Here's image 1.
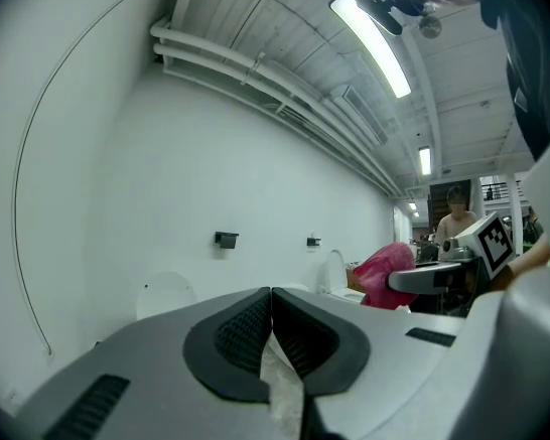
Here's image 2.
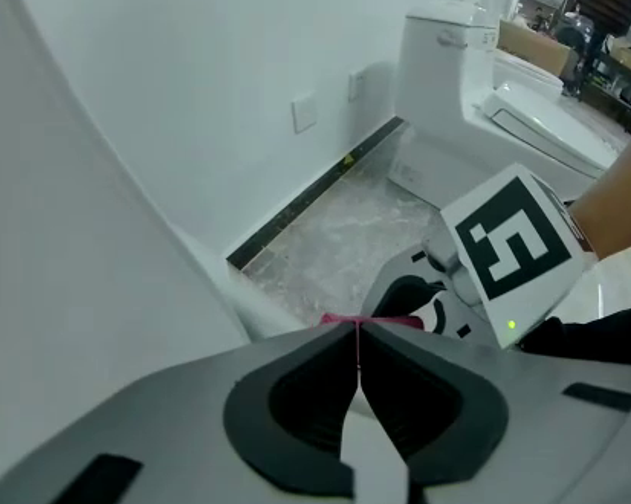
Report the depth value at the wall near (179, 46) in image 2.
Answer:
about 0.25 meters
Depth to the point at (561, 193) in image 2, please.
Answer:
about 0.39 meters
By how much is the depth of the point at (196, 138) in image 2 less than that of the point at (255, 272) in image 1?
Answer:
1.05 meters
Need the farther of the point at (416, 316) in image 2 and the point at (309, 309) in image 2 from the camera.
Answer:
the point at (309, 309) in image 2
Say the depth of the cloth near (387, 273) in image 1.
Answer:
about 0.18 meters
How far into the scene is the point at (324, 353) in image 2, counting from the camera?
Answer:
about 0.09 meters
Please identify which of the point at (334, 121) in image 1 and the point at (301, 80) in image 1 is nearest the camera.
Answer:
the point at (301, 80) in image 1
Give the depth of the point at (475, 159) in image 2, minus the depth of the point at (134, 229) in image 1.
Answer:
-0.34 meters
